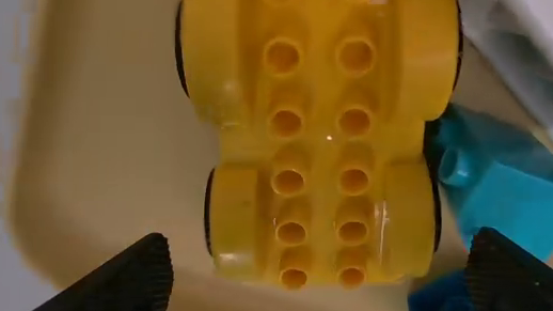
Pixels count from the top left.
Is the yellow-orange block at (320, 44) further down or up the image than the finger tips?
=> Up.
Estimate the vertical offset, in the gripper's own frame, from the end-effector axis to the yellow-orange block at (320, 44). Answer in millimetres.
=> Up by 45 mm.
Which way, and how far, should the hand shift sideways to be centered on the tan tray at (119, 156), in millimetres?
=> Left by 65 mm.
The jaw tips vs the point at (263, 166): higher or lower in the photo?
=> Lower.
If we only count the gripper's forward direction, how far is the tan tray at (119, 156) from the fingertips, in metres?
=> Approx. 0.042 m.
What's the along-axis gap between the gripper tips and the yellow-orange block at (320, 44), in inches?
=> Approx. 0.5 in.
